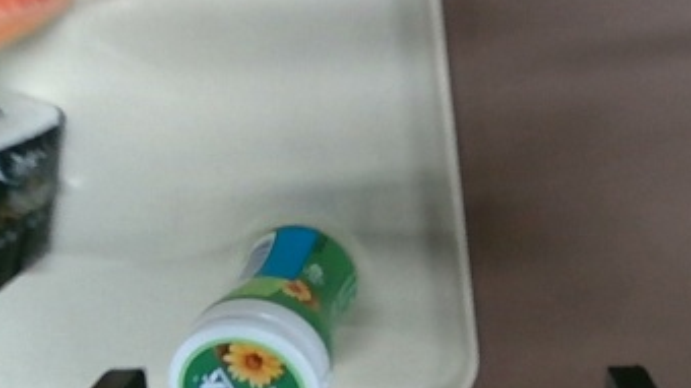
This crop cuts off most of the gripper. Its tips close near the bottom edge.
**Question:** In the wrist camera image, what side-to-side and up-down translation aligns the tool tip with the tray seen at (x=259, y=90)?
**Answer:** The offset is 6.3 cm to the left and 3.8 cm up.

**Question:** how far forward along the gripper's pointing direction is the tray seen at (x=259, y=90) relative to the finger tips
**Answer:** I'd say 17.5 cm.

